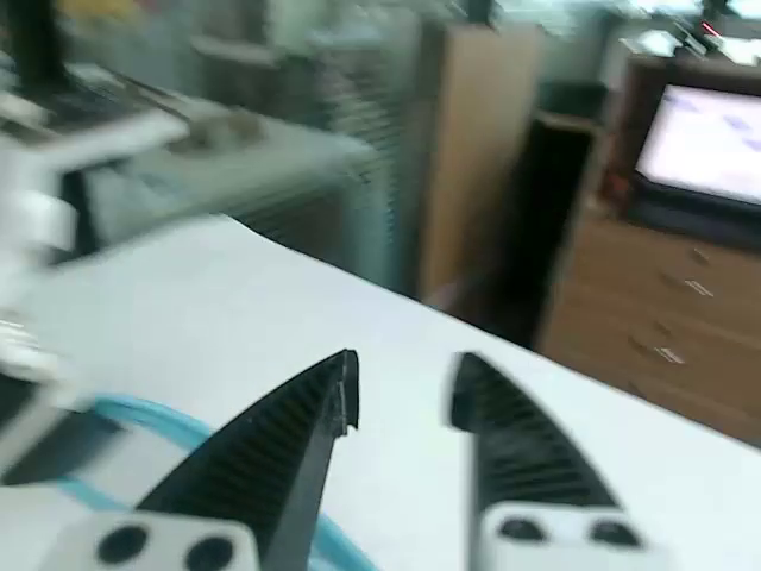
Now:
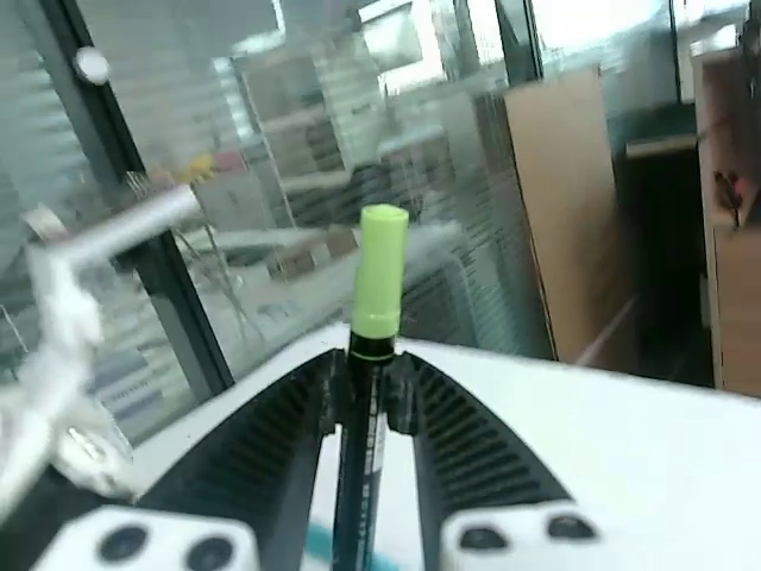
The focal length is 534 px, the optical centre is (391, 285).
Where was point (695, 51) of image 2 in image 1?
[632, 48]
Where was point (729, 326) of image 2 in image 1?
[568, 300]
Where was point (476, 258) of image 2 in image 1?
[372, 179]
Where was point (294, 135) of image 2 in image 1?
out of view
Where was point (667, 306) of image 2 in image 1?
[525, 266]
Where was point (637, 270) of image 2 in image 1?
[512, 229]
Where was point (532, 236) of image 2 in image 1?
[433, 173]
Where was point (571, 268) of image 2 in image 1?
[457, 213]
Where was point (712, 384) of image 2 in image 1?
[538, 342]
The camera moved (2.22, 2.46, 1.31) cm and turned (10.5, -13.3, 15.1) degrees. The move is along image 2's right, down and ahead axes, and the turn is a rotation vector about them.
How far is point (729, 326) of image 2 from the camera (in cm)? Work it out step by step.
Same point in image 1: (568, 300)
Lens distortion: small
Without the rotation = (568, 300) rotated by (-10.5, 13.3, -15.1) degrees = (734, 335)
Shift in y = 335 − 326 = 9 px, too small to triangulate
Depth ≈ 117.8 cm
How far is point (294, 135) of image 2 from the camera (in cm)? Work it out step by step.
Same point in image 1: out of view, so can't triangulate
Depth ≈ 82.5 cm
